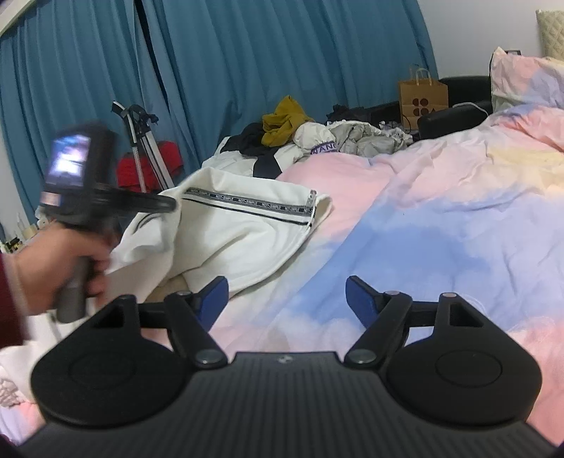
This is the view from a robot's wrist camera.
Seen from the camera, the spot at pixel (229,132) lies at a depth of 142.5 centimeters.
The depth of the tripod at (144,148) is 116.4 centimeters.
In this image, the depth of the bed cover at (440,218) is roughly 32.0 centimeters.
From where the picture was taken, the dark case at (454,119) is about 76.1 centimeters away.
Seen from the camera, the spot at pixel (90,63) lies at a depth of 110.2 centimeters.
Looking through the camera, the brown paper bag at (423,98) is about 114.3 centimeters away.
